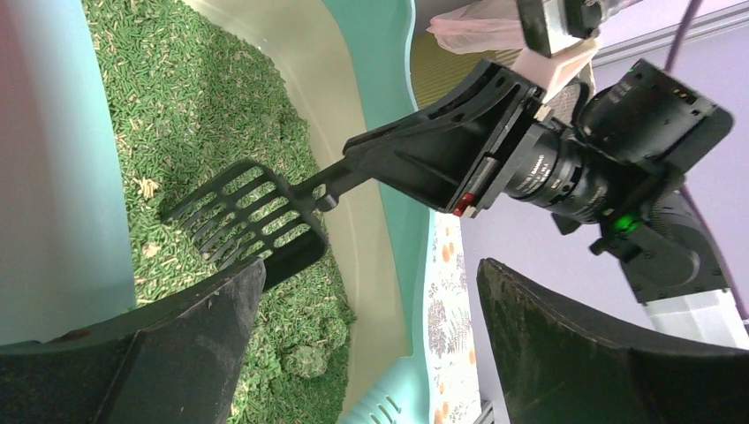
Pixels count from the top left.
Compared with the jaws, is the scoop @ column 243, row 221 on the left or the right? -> Left
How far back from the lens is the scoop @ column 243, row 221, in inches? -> Approx. 11.5 inches
